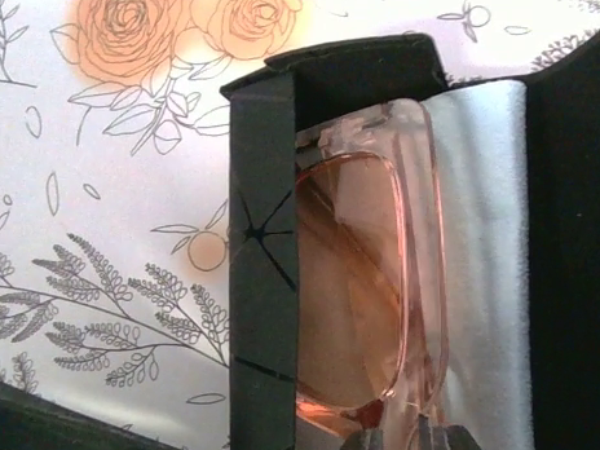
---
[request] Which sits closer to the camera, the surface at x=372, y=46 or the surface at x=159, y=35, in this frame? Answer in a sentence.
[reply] The surface at x=372, y=46 is closer to the camera.
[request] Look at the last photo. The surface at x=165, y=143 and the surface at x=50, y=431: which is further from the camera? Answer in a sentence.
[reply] My answer is the surface at x=165, y=143.
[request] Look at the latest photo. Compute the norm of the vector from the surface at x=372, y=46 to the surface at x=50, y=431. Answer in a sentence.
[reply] It's about 10.3 cm.
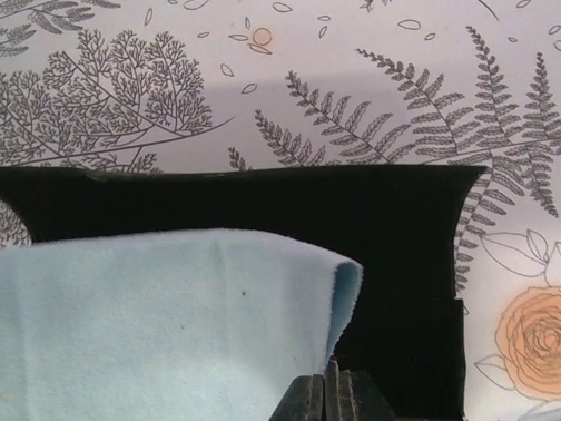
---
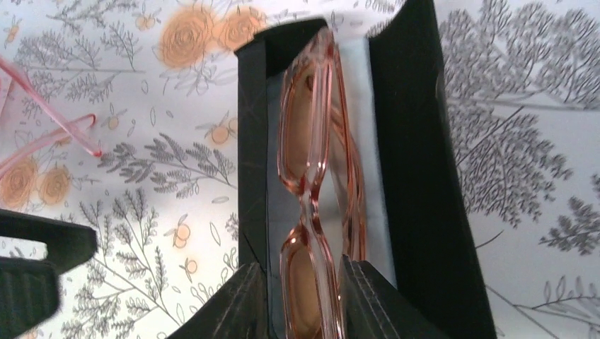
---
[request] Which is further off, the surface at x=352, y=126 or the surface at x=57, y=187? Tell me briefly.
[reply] Looks like the surface at x=57, y=187.
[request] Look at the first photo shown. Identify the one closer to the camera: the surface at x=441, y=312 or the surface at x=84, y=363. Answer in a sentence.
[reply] That's the surface at x=441, y=312.
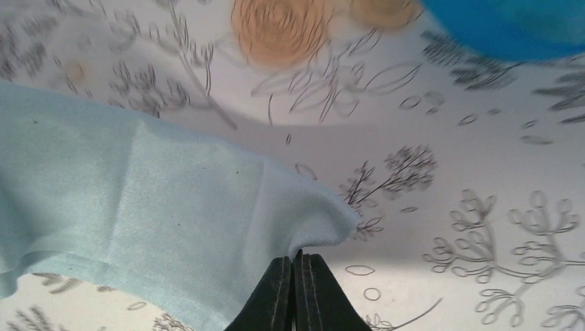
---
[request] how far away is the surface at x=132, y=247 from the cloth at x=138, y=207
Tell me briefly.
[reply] Around 1.7 cm.
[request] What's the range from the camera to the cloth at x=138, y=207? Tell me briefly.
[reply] Depth: 10.9 cm.
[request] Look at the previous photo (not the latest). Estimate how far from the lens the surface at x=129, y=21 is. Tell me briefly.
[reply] Depth: 22.4 cm.
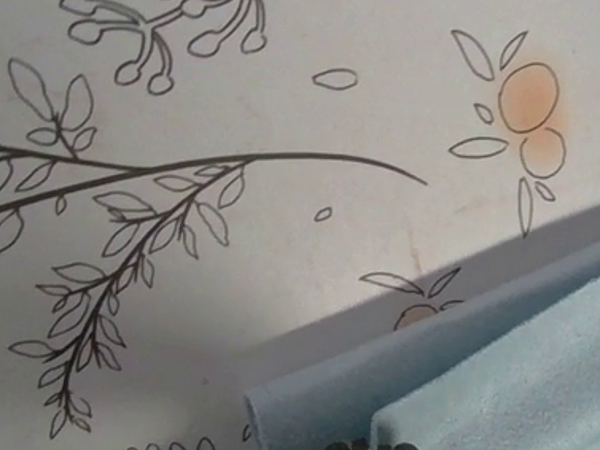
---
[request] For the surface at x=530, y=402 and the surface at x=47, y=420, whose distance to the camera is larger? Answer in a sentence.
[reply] The surface at x=530, y=402, it's more distant.
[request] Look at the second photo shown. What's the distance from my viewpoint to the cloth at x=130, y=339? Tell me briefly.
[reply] Depth: 13.5 cm.
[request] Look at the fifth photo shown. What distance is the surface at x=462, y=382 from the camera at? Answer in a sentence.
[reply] It's 11.0 cm away.
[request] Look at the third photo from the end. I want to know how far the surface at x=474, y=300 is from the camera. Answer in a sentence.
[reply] The camera is 8.1 cm from the surface at x=474, y=300.
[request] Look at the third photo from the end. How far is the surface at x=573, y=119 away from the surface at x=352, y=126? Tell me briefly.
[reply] Straight line: 9.0 cm.
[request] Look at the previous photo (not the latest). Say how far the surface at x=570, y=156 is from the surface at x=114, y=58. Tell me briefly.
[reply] About 18.2 cm apart.
